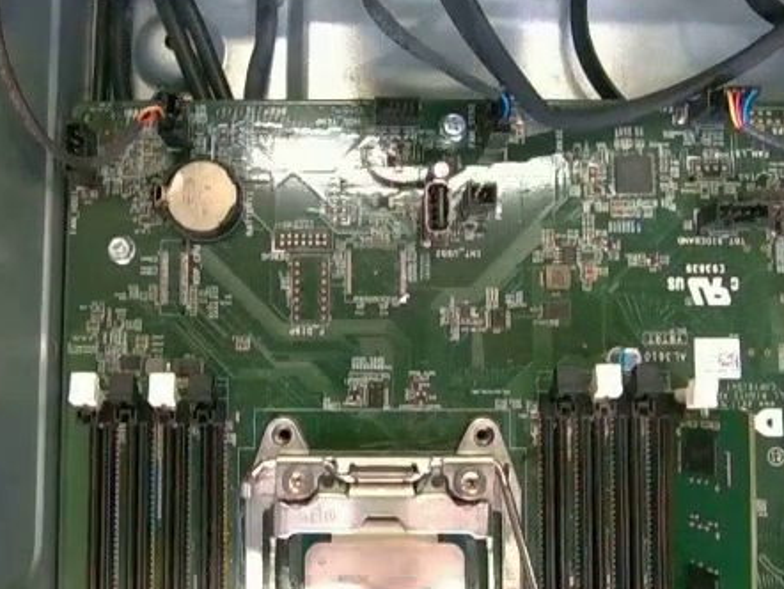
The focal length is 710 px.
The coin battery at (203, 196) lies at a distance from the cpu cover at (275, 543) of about 97 mm.
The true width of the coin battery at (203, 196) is 23 mm.
